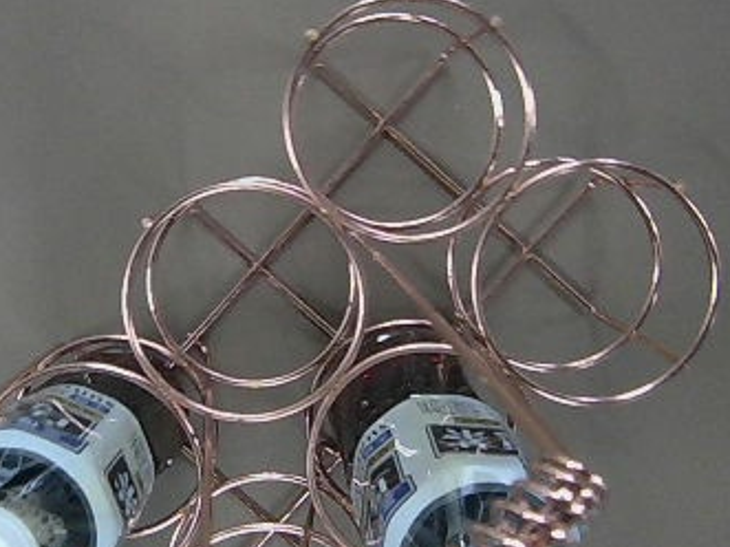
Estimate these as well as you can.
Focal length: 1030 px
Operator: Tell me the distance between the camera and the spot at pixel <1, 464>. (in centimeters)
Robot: 34.8
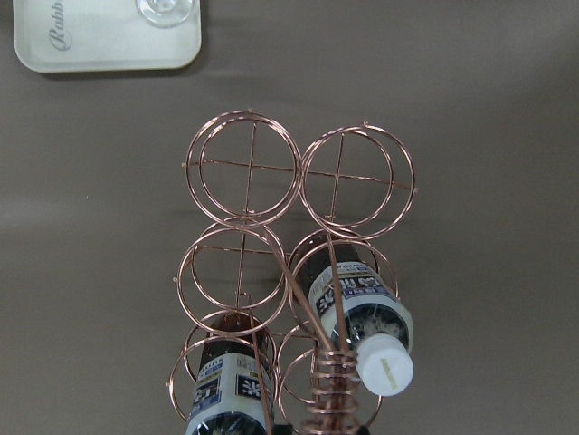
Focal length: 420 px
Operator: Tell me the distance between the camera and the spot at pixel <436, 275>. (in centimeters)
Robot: 50.6
